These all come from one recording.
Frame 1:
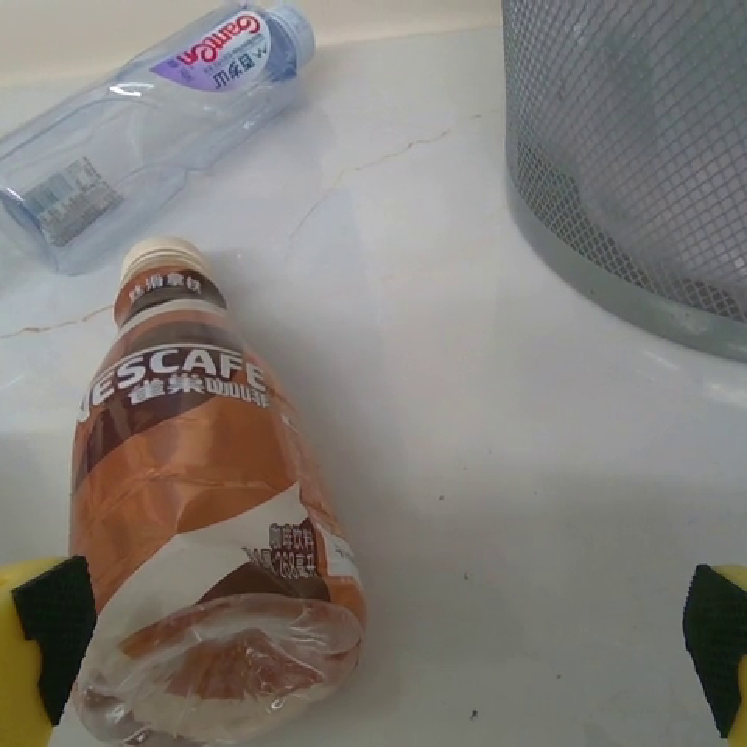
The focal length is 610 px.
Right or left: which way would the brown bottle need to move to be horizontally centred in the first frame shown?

right

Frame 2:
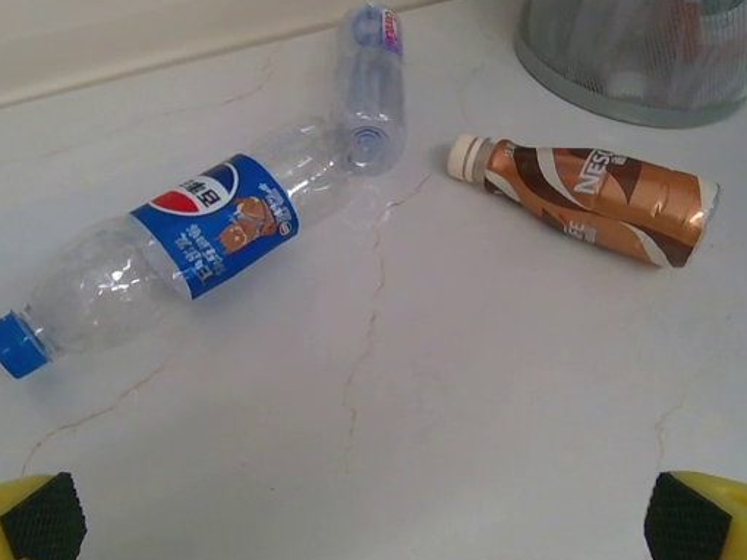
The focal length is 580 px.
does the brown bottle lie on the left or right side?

right

